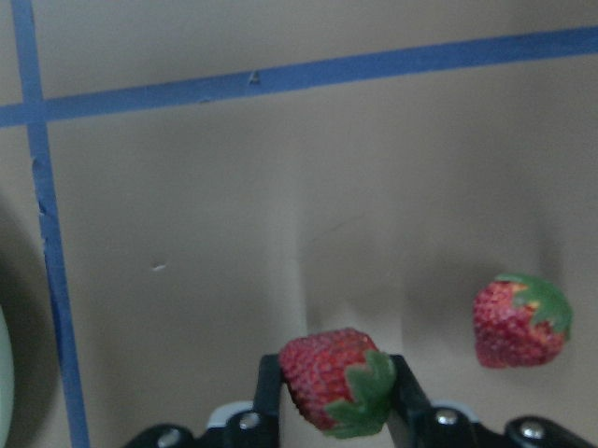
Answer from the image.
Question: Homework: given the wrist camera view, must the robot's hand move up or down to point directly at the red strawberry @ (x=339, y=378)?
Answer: up

